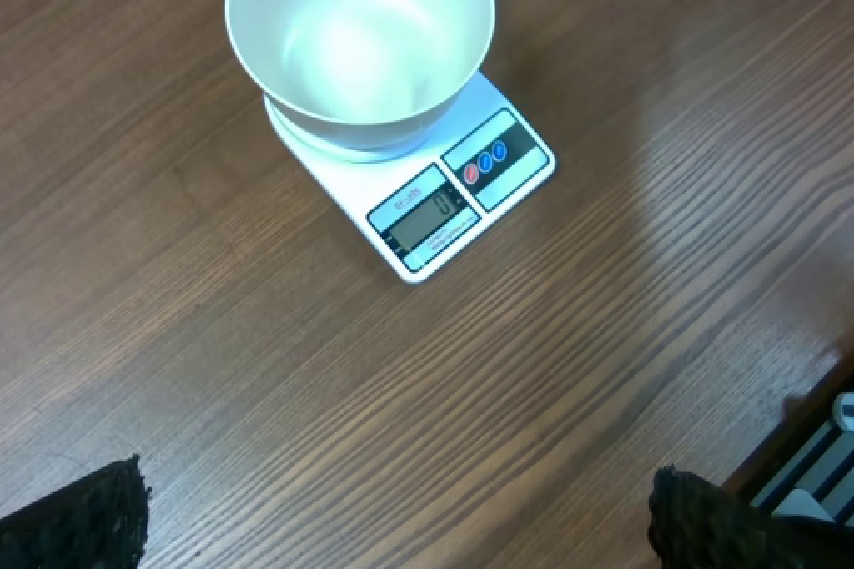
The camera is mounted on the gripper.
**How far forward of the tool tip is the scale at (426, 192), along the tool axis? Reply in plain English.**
Along the gripper's pointing direction, the scale lies ahead of the fingertips by 32.0 cm.

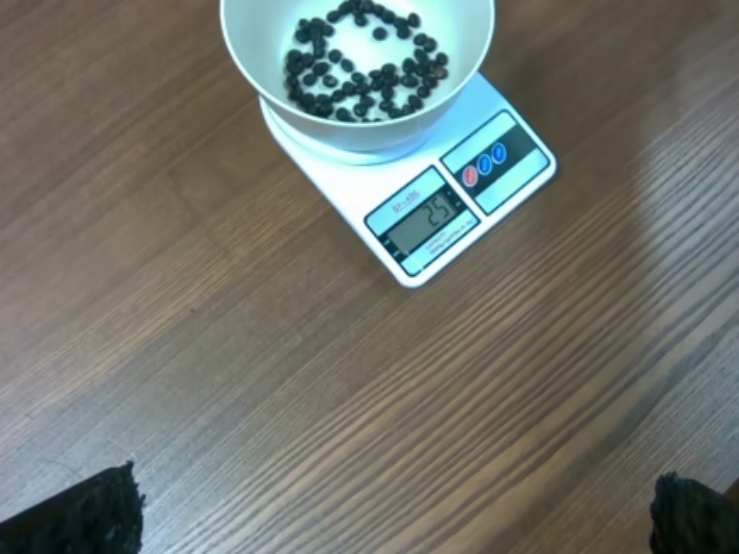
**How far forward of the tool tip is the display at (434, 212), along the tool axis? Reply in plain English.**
Along the gripper's pointing direction, the display at (434, 212) lies ahead of the fingertips by 31.4 cm.

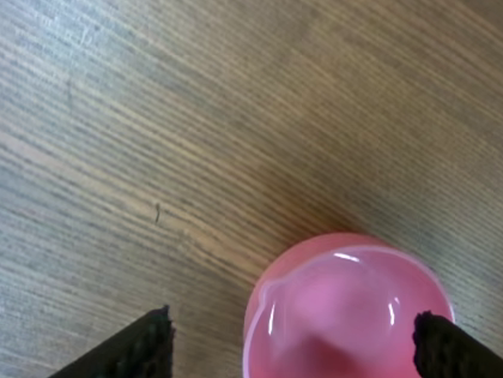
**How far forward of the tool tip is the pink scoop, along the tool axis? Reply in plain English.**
Along the gripper's pointing direction, the pink scoop lies ahead of the fingertips by 5.1 cm.

